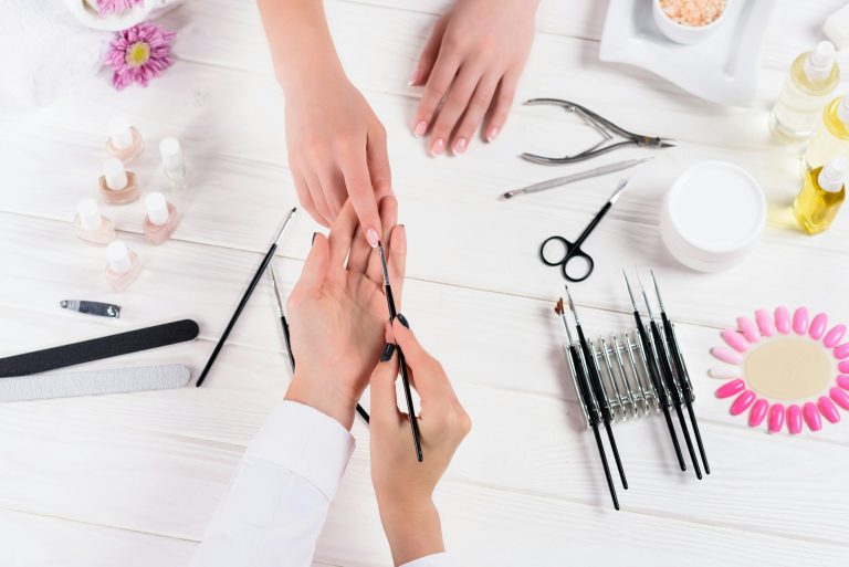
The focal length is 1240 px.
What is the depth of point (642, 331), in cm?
95.8
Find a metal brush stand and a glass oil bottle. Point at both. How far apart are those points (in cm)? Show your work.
Metal brush stand: pixel (624, 377), depth ≈ 95.7 cm
Glass oil bottle: pixel (805, 94), depth ≈ 100.0 cm
Difference in the image plane ≈ 27.1 cm
Depth difference = 100.0 - 95.7 = 4.3 cm
Straight-line distance = √(difference in the image plane² + depth difference²) = √(27.1² + 4.3²) = 27.4 cm
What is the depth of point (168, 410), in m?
0.965
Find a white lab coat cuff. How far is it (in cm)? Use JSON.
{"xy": [304, 444], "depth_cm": 89.4}
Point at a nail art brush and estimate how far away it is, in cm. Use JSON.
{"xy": [401, 357], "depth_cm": 90.1}
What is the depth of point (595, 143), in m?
1.034
